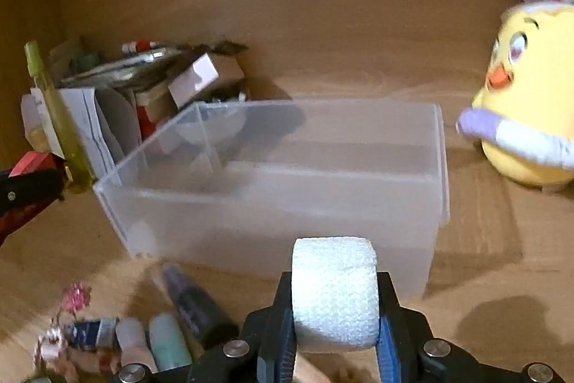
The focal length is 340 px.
distance camera to the white foam roll at (333, 270) (cm): 10.1
distant one of the translucent plastic bin at (225, 187), the yellow chick plush at (548, 95): translucent plastic bin
the white foam roll at (333, 270) size along longest axis (cm): 3.7
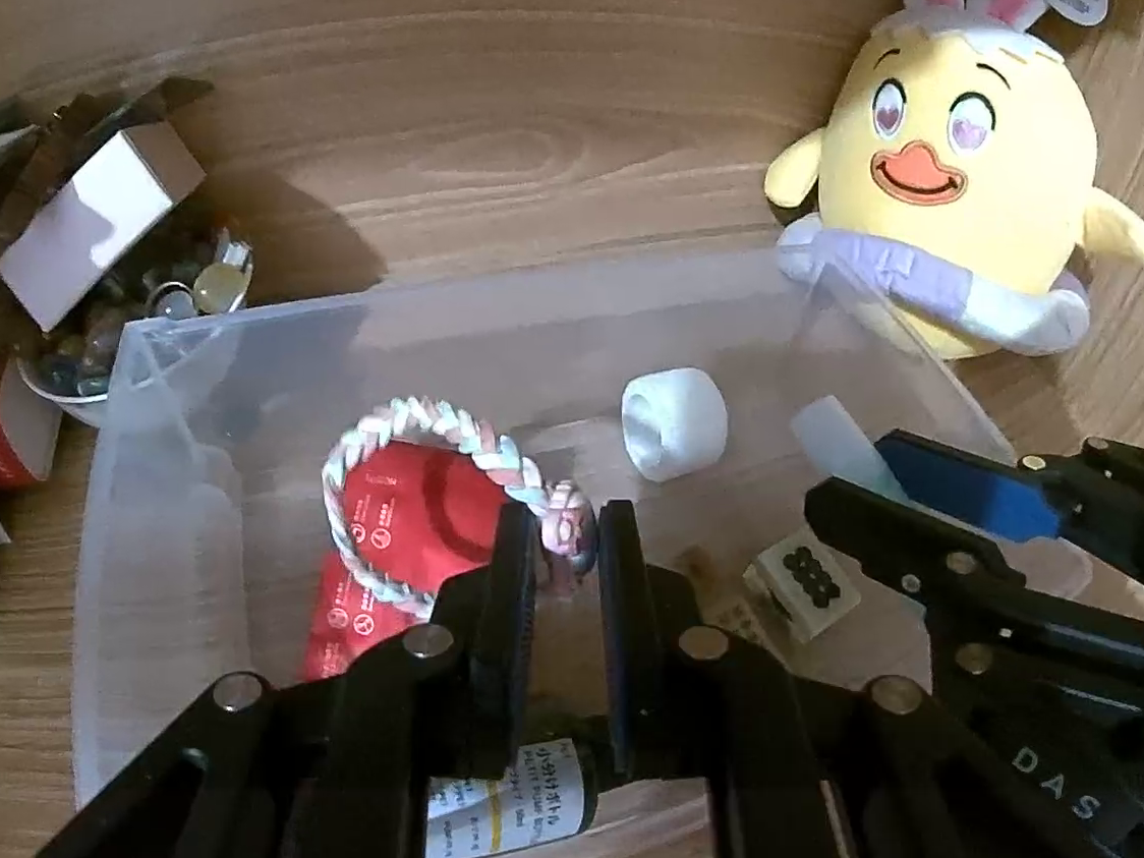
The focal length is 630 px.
distance camera to the red packet at (422, 512) (cm): 18.2
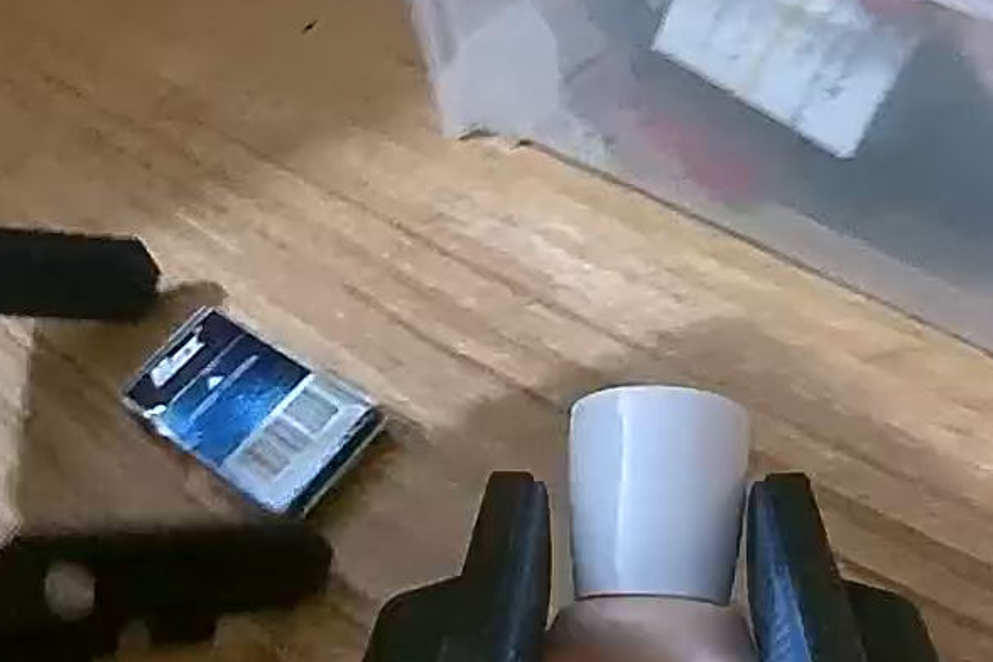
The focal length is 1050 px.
distance camera to the white cap at (659, 460) (cm): 11.7
